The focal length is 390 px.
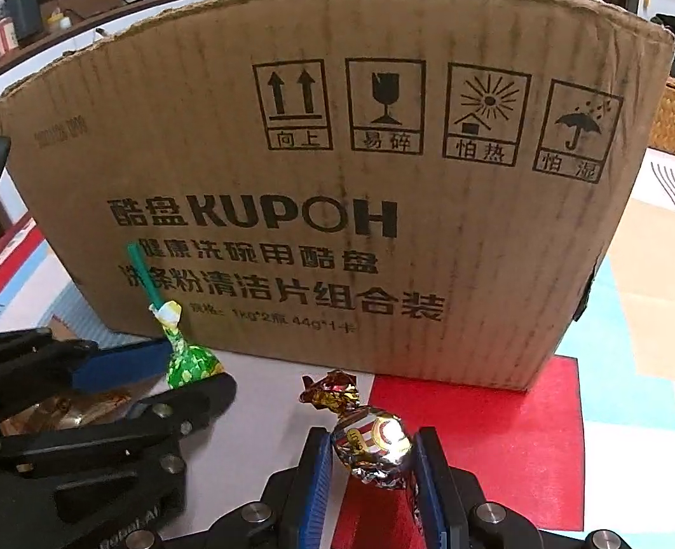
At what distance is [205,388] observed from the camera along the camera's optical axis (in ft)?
0.48

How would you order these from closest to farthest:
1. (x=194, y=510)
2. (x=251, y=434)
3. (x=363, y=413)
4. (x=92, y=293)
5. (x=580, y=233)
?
(x=580, y=233) < (x=363, y=413) < (x=194, y=510) < (x=251, y=434) < (x=92, y=293)

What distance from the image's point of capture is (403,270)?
0.12 m

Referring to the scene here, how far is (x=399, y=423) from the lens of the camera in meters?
0.11

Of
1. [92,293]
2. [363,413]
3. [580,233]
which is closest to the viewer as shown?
[580,233]

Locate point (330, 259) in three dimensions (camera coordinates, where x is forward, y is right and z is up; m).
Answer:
(0.121, -0.002, 0.005)

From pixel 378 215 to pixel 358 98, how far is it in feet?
0.11

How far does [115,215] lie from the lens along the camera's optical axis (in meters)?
0.13

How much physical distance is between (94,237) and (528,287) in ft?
0.54

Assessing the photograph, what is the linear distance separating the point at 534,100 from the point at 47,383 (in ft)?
0.59

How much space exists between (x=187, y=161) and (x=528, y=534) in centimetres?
12.5

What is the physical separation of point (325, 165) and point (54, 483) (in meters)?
0.11

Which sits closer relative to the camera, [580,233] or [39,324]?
[580,233]

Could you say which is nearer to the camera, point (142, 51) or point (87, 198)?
point (142, 51)

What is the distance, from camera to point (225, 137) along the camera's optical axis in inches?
3.79

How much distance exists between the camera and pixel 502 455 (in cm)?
13.4

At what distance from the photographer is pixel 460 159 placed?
0.09 meters

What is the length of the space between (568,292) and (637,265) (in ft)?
0.54

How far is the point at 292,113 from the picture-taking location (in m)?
0.09

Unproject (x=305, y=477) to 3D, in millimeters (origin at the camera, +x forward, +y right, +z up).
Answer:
(84, -8, -47)

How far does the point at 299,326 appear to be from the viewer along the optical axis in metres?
0.15

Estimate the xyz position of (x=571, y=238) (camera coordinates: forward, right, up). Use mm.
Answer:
(91, 61, 11)
